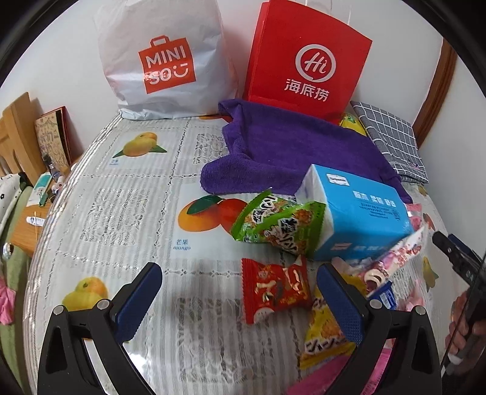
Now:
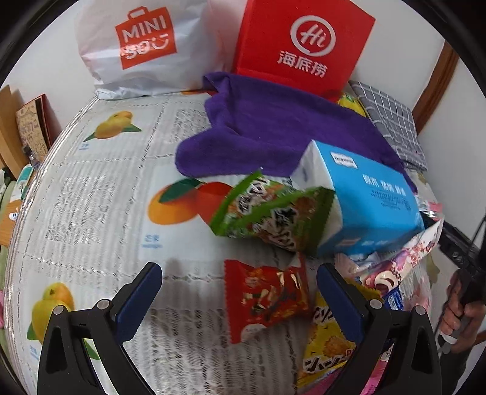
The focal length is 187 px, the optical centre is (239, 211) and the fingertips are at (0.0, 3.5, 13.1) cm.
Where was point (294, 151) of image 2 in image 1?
[298, 173]
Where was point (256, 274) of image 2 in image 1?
[267, 269]
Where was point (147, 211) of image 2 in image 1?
[177, 220]
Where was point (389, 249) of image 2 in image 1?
[380, 253]
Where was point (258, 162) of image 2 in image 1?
[267, 182]
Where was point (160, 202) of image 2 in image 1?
[188, 214]
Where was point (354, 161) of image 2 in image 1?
[347, 179]
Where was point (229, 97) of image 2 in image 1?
[242, 124]
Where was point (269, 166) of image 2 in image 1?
[277, 185]
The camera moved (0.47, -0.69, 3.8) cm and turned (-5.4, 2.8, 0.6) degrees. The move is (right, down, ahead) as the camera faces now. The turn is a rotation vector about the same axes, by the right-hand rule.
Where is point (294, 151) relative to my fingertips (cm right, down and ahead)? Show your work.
Match in image 1: (298, 173)
Lens distortion: small
Without the rotation = (298, 173) rotated by (5.4, -2.8, -0.6) degrees = (289, 154)
Disparity in x = 289 - 294 = -5 px, too small to triangulate
Depth by eye ≈ 16.5 cm
Right of the camera ≈ 5.2 cm
Down from the camera ≈ -5.6 cm
Offset = (right, down, depth) - fingertips = (5.2, -5.6, 16.5) - (0.0, 3.5, 13.1) = (5.2, -9.1, 3.4) cm
Would closing now pinch that exact spot? no
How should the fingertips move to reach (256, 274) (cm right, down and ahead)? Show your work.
Match in image 1: (267, 269)
Lens distortion: small
Without the rotation = (267, 269) rotated by (5.4, -2.8, -0.6) degrees = (258, 250)
Disparity in y = 250 - 274 = -24 px
Pixels from centre = 250 - 211 = 39 px
Depth = (focal length × move down - pixels from centre × move ahead) / disparity = (187 × (-0.69) - 39 × 3.8) / (-24) = (-129.03 - 148.2) / (-24) = -277.23 / (-24) = 11.6 cm
Right of the camera ≈ 1.1 cm
Down from the camera ≈ 4.1 cm
Offset = (right, down, depth) - fingertips = (1.1, 4.1, 11.6) - (0.0, 3.5, 13.1) = (1.1, 0.6, -1.5) cm
Would closing now pinch that exact spot? yes
